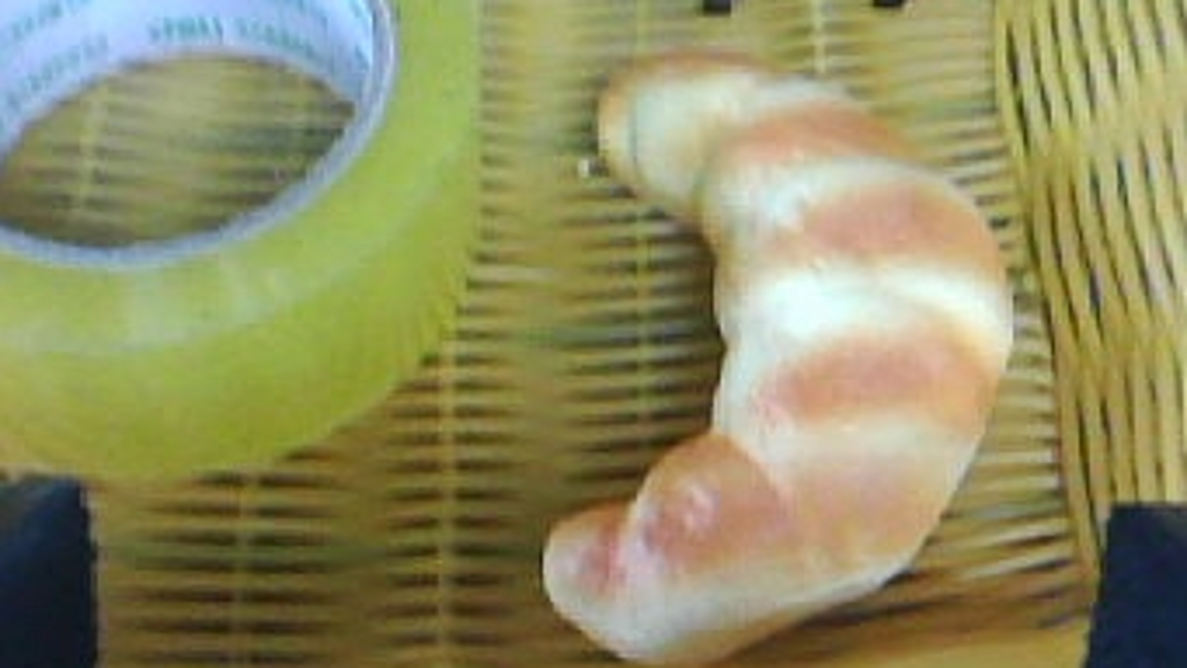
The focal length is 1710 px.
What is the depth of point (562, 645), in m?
0.28
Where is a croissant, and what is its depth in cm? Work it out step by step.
Position in the image: (861, 273)
Edge pixels: (753, 641), (822, 85)
Span in pixels = sqrt((822 - 753)**2 + (641 - 85)**2) = 560 px
Real span ~ 9.4 cm
Depth = focal length * real span / span in pixels = 1710 * 9.4 / 560 = 28.7 cm
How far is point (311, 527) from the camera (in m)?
0.29
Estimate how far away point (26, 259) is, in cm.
26.1
